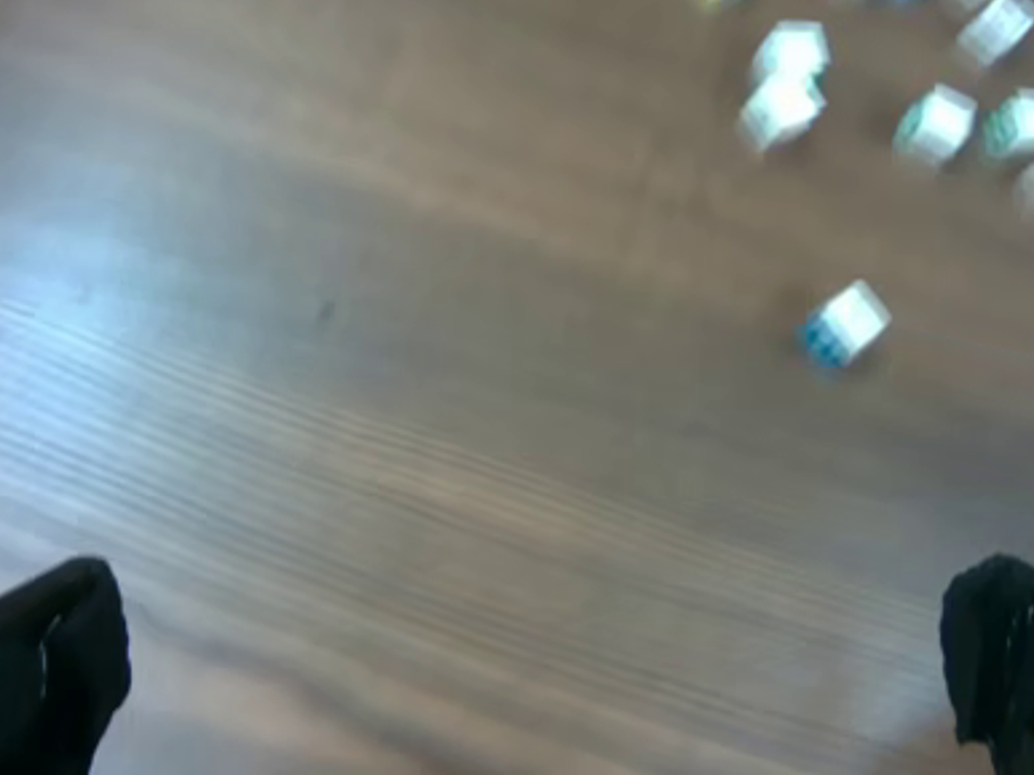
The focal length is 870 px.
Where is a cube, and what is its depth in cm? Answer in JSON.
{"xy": [933, 132], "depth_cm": 54.3}
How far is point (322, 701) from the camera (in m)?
0.390
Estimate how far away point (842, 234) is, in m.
0.534
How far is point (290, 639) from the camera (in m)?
0.396
